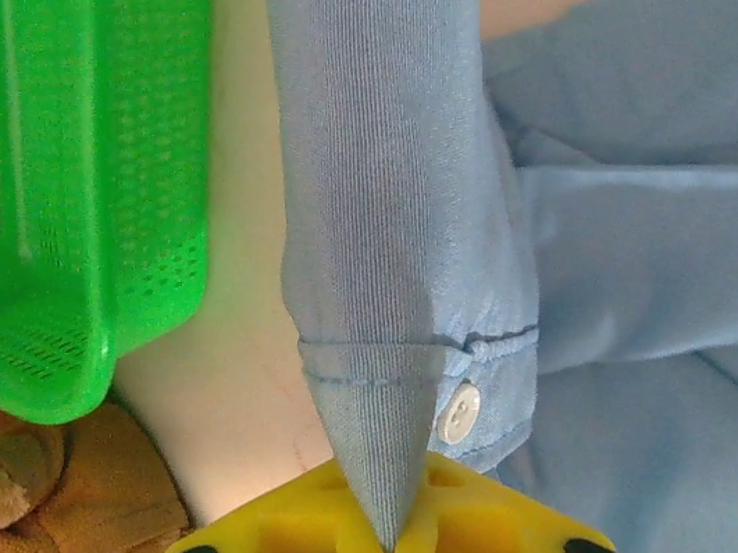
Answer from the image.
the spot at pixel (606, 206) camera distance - 0.213 m
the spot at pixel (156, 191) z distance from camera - 0.275 m
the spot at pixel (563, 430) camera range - 0.228 m
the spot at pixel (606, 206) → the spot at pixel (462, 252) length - 0.156 m
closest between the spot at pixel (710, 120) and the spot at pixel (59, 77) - The spot at pixel (710, 120)
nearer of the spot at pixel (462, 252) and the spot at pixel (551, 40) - The spot at pixel (462, 252)
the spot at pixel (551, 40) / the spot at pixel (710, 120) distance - 0.068 m
